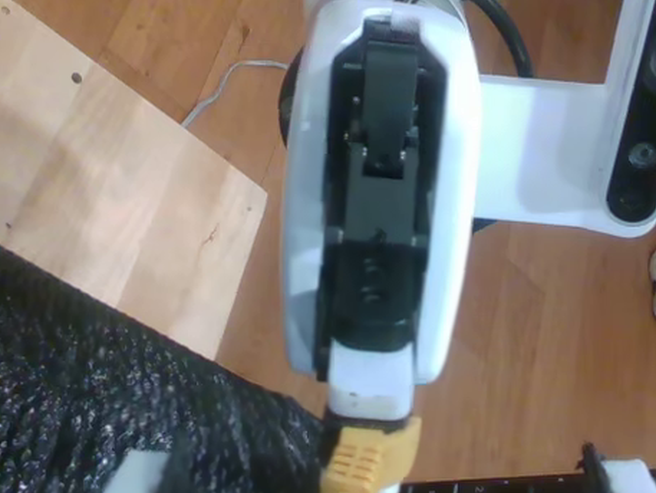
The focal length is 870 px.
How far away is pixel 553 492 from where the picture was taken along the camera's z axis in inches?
21.84

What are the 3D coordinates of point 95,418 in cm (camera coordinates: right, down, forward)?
(-12.7, 9.5, 49.2)

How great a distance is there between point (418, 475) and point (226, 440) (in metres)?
1.38

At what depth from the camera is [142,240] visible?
65.7cm

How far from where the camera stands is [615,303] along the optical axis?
2.57 meters

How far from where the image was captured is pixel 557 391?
227.3 cm

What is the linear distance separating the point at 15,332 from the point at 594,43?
8.824ft

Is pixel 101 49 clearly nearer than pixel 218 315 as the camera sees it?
No

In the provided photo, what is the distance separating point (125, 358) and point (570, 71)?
2424 mm

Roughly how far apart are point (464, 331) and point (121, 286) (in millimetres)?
1508

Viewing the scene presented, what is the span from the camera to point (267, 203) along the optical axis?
1.78 meters

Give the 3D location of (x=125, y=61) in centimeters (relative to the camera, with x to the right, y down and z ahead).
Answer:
(-36.1, -33.1, 161.4)

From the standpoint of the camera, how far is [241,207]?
0.73m

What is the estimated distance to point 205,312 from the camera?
2.230 ft

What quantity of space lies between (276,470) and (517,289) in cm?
175.2

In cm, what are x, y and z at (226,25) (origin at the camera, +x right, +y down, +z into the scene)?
(-20.4, -44.5, 180.0)

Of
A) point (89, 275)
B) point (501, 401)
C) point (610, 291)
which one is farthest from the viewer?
point (610, 291)

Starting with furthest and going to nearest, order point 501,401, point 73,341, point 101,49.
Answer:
point 501,401
point 101,49
point 73,341

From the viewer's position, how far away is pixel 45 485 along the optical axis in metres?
0.47

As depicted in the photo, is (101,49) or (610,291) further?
(610,291)

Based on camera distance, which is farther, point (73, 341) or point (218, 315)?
point (218, 315)

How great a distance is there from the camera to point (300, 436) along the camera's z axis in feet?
1.95

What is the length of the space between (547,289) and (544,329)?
118 millimetres
